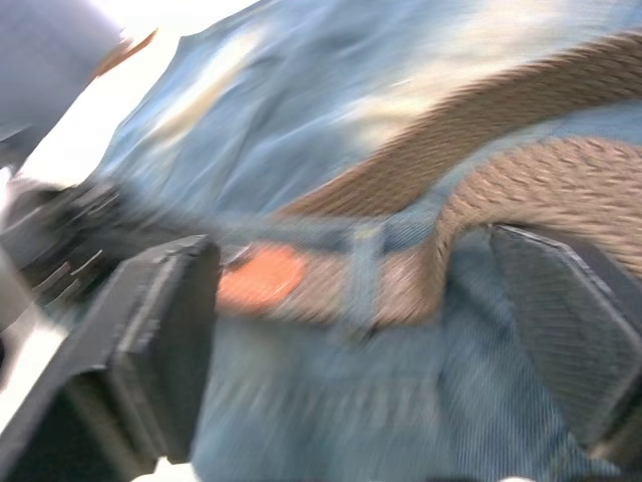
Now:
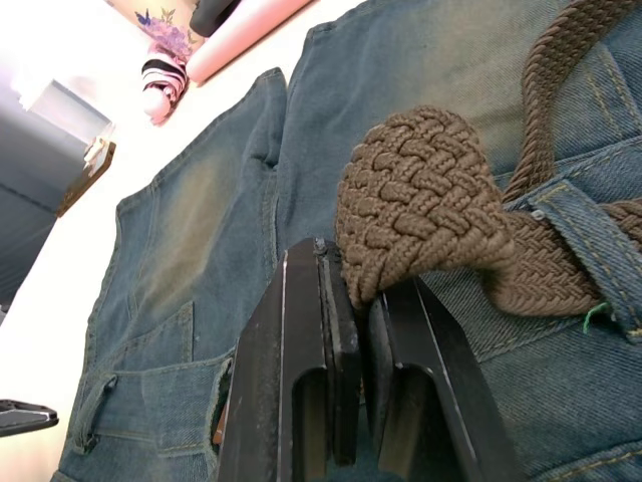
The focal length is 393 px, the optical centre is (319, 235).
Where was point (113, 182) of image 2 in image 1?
[157, 56]
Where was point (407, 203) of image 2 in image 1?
moved
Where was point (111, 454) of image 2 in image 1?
hidden
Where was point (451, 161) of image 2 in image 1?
moved
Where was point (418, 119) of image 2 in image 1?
moved
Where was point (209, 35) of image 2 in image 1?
out of view
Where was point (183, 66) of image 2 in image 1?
out of view
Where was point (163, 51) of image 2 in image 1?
out of view
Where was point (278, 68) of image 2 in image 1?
out of view
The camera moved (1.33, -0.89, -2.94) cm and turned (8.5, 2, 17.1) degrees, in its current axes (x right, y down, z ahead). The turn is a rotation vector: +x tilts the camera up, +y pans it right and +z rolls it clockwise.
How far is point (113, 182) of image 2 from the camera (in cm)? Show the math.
In image 1: (157, 56)
Lens distortion: small
With the camera's turn undone = (157, 56) rotated by (-8.5, -2, -17.1) degrees = (113, 174)
Parallax in y = 174 - 182 = -8 px, too small to triangulate
Estimated depth ≈ 60.8 cm
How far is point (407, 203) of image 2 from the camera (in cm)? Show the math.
In image 1: it moved, so can't triangulate
Estimated depth ≈ 7.0 cm
